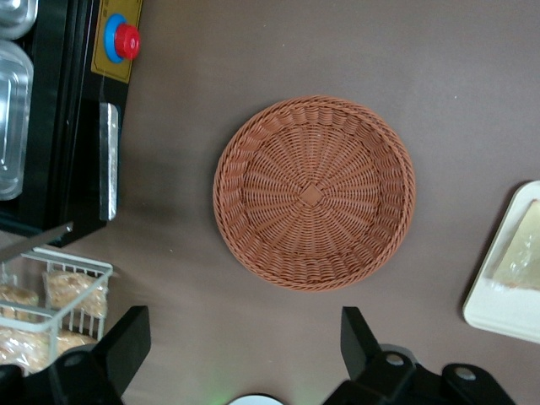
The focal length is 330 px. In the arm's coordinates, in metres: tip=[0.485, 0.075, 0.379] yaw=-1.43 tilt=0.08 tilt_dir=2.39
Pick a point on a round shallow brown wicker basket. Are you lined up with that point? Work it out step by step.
Round shallow brown wicker basket: at (314, 183)
Going straight down, the gripper lands at: (277, 189)
Gap right in the picture ≈ 0.057 m
Gap up in the picture ≈ 0.010 m
Picture right, in the arm's axes = (cos(yaw), sin(yaw)) = (cos(-1.43), sin(-1.43)) = (0.140, -0.990)
Picture up, in the arm's axes = (-sin(yaw), cos(yaw)) = (0.990, 0.140)
Move = gap right * picture right + gap up * picture up = 0.057 * (0.140, -0.990) + 0.010 * (0.990, 0.140) = (0.018, -0.055) m
Target = tip + move = (0.485, 0.075) + (0.018, -0.055) = (0.503, 0.020) m
Distance to move = sqrt(0.018^2 + (-0.055)^2) = 0.058 m
Lined up (within 0.02 m)? 0.058 >= 0.02, so no
